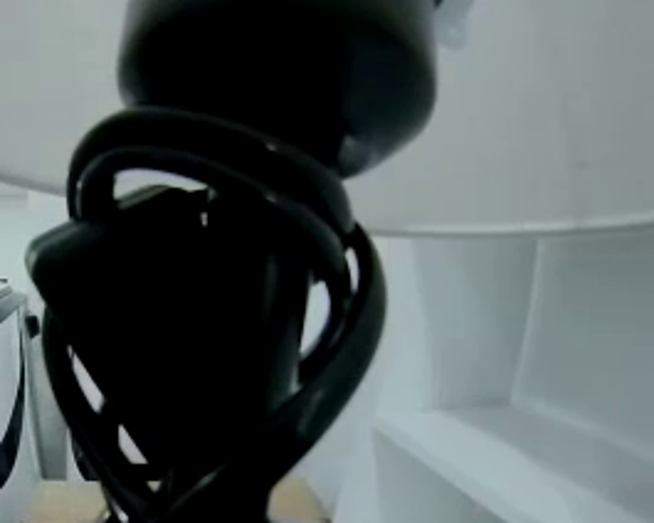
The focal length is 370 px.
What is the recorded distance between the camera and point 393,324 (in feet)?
1.218

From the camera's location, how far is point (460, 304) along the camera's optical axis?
416 millimetres

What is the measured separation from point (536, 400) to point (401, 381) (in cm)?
21.1

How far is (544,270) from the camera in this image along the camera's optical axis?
464 millimetres

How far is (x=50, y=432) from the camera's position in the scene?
997mm

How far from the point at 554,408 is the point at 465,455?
21.5 centimetres

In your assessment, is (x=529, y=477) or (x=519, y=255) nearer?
(x=529, y=477)

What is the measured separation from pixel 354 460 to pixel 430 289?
7.92 inches

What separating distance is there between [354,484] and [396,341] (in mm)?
174

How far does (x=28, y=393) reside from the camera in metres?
0.819

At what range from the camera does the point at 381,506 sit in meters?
0.382

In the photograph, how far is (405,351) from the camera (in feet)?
1.239

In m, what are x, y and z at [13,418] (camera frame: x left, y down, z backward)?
(0.767, 0.370, -0.656)

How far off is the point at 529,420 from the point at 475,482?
0.188m

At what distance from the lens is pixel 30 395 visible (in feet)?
2.807

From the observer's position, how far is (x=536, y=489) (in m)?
0.237

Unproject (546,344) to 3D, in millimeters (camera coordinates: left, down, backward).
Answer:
(-278, 92, -449)

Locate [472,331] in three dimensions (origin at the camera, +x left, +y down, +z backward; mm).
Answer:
(-170, 76, -431)

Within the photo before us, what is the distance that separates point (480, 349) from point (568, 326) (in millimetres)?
112
